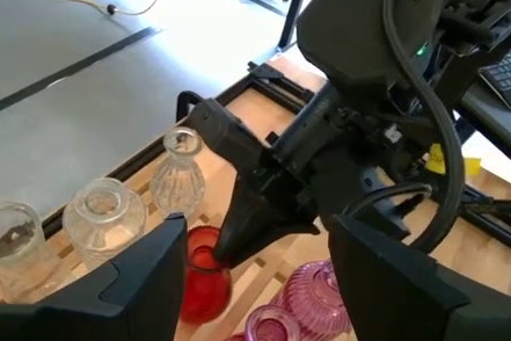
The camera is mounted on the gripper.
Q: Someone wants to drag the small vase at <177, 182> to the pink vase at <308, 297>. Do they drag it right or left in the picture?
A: right
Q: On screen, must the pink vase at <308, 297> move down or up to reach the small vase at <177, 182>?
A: up
